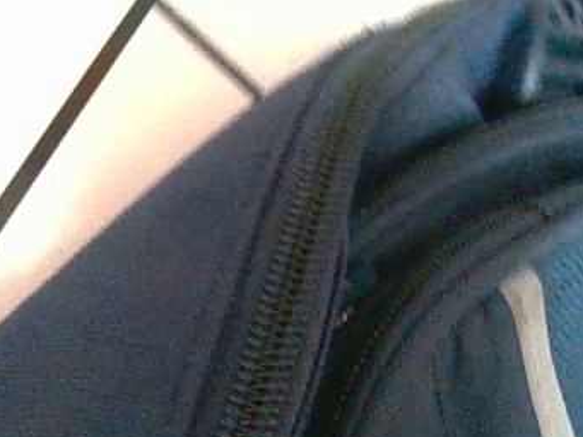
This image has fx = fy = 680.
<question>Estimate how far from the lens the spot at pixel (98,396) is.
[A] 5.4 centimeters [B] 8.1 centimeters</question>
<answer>[B] 8.1 centimeters</answer>
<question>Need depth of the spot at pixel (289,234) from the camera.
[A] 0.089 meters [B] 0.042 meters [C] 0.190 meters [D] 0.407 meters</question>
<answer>[A] 0.089 meters</answer>
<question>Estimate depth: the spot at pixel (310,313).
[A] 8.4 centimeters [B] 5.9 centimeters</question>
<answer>[A] 8.4 centimeters</answer>
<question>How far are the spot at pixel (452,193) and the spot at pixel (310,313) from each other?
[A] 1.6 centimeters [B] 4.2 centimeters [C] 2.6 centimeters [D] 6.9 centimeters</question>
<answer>[D] 6.9 centimeters</answer>
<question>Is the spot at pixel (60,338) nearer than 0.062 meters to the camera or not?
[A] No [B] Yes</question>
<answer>[A] No</answer>
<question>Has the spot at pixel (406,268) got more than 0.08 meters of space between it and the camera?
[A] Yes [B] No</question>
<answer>[A] Yes</answer>
